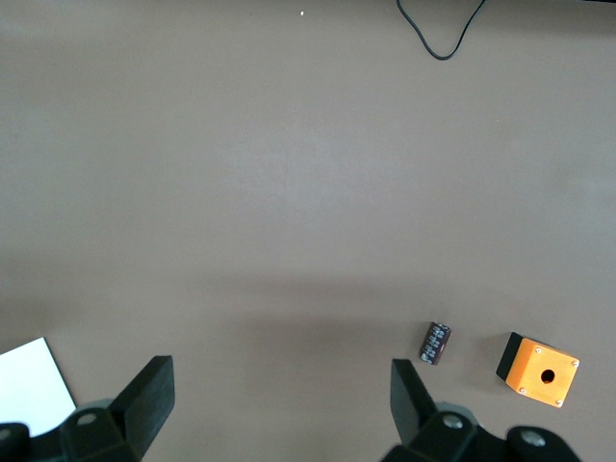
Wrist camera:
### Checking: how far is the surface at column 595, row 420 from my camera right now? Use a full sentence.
Looking through the camera, the surface at column 595, row 420 is about 614 mm away.

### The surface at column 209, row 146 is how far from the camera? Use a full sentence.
Along the camera's viewing axis, the surface at column 209, row 146 is 590 mm out.

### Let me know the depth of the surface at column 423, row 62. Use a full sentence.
From the viewpoint of this photo, the surface at column 423, row 62 is 584 mm away.

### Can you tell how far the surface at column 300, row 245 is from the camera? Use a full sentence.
The distance between the lens and the surface at column 300, row 245 is 598 mm.

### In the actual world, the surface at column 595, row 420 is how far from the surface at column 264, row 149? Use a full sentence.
A straight line from the surface at column 595, row 420 to the surface at column 264, row 149 would be 704 mm long.

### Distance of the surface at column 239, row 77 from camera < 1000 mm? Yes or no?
Yes

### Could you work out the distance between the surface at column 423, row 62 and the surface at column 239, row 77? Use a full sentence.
The Euclidean distance from the surface at column 423, row 62 to the surface at column 239, row 77 measures 293 mm.

